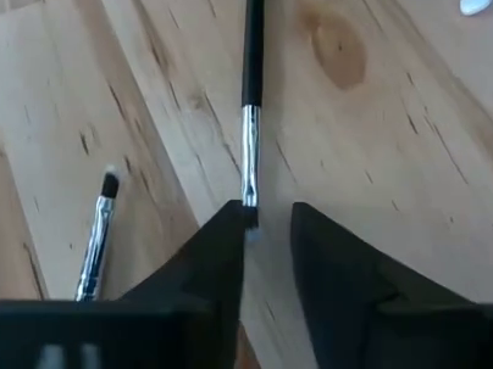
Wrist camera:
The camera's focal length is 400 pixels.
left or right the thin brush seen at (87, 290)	left
